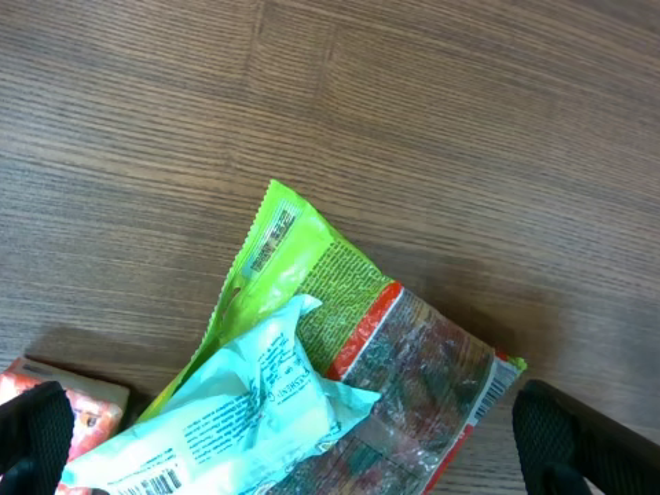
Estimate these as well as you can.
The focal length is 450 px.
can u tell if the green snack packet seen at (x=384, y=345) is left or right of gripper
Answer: Right
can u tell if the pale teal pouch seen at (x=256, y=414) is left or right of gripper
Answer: Left
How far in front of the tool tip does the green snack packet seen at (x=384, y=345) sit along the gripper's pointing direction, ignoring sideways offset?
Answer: Approximately 106 mm
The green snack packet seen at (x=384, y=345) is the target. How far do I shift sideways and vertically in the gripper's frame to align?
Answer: 45 mm right, 68 mm down
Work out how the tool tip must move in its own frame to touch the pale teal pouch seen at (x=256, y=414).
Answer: 15 mm left, 67 mm down, 61 mm forward
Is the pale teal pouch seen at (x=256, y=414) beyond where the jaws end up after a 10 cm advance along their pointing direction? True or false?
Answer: False
